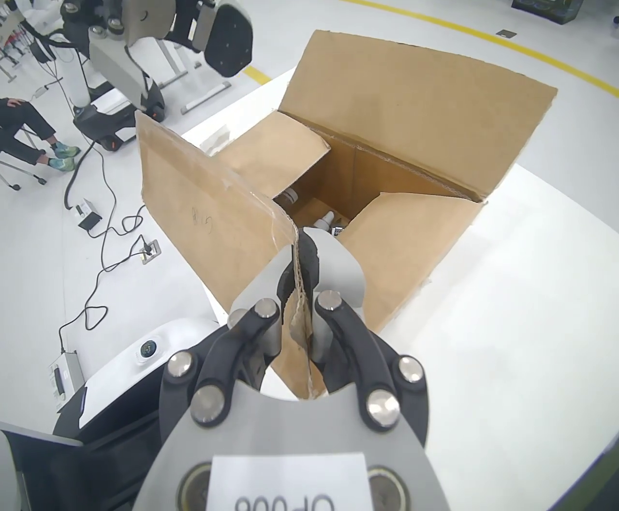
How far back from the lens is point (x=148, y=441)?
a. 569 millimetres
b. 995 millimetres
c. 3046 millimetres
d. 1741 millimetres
a
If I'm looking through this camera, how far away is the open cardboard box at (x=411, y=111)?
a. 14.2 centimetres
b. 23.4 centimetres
b
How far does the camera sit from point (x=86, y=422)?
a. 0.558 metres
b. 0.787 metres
a
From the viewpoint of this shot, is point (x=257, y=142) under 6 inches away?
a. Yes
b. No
b
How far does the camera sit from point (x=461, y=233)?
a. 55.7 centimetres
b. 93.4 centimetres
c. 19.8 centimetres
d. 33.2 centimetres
c
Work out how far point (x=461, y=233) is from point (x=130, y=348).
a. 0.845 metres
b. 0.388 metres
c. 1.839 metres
a
